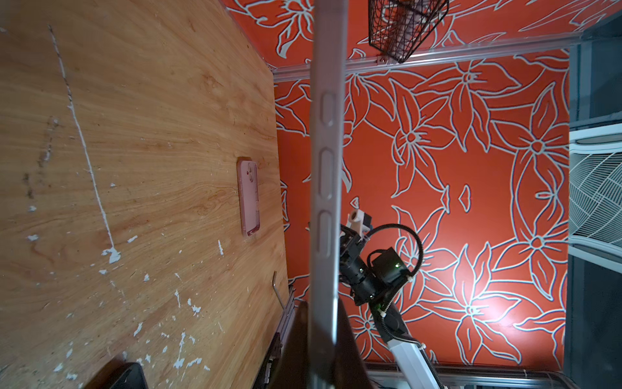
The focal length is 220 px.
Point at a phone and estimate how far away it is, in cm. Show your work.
Position in the image: (247, 166)
Endpoints: (247, 159), (250, 235)
Span in pixels = √((250 − 247)² + (235 − 159)²) = 76 px
Real span ≈ 15.5 cm
Depth = focal length × real span / span in pixels = 220 × 15.5 / 76 = 44.9 cm
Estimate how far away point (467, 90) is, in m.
0.715
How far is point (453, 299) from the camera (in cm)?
77.0
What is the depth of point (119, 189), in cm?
20.6
